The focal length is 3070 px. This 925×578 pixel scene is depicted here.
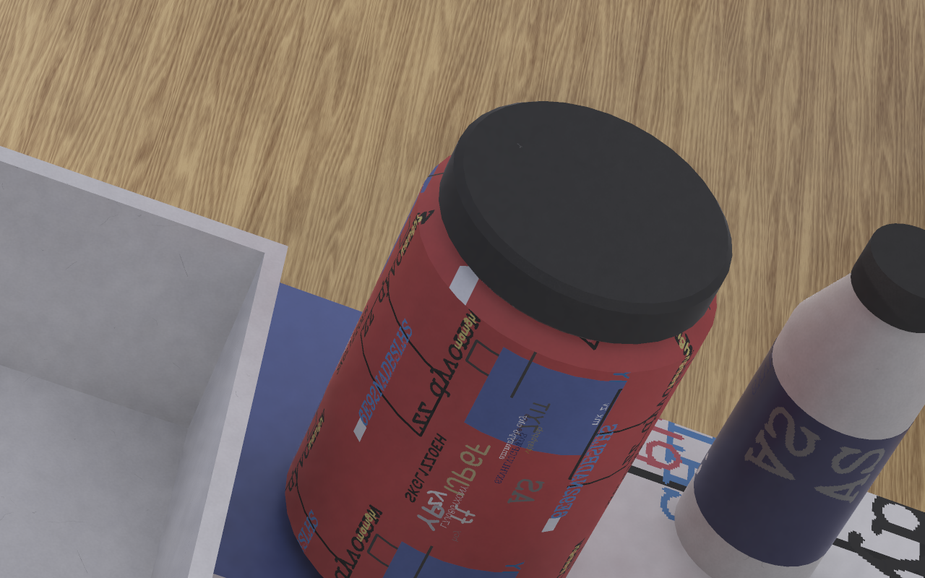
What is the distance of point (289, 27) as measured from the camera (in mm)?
2134

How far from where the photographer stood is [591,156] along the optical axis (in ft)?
2.647

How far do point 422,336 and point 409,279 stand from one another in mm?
15

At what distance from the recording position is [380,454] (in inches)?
32.20

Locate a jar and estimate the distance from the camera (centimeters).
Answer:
(511, 352), 77.8 centimeters

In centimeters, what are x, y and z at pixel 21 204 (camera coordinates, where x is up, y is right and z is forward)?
(2.3, -11.9, 82.8)

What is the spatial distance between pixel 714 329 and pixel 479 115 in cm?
22.9

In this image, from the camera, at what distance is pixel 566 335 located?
30.57 inches

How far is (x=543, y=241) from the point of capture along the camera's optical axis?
77.5 centimetres

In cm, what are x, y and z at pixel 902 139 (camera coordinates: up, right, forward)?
(11.2, 33.0, 230.3)

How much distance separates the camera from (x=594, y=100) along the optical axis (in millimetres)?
2200

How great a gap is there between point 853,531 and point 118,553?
24.4 centimetres

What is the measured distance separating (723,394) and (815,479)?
1.144 m

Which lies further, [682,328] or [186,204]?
[186,204]

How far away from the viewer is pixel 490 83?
2170 millimetres

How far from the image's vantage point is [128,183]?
6.433 feet

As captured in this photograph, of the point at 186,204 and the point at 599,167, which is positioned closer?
the point at 599,167

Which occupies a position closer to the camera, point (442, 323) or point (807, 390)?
point (442, 323)
